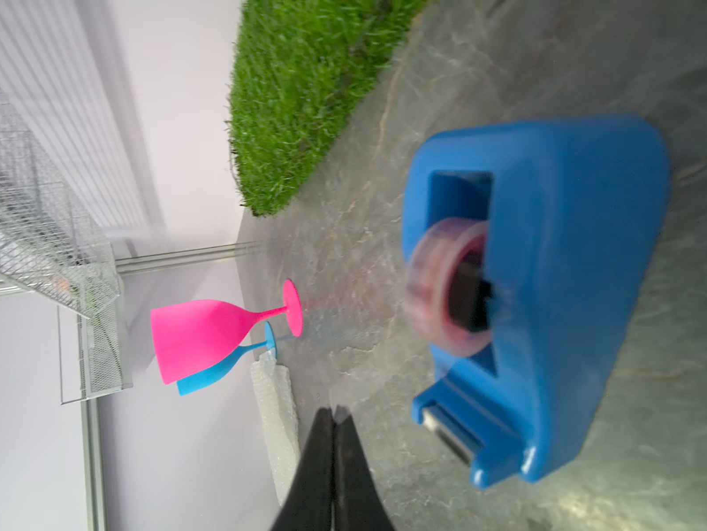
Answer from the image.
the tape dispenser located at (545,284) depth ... 78 mm.
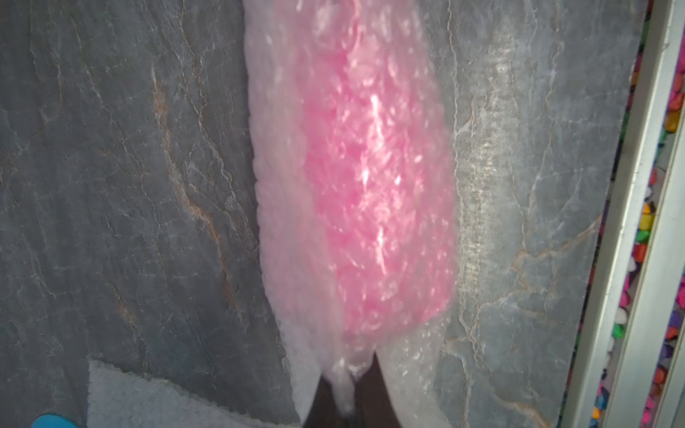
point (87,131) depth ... 182 mm.
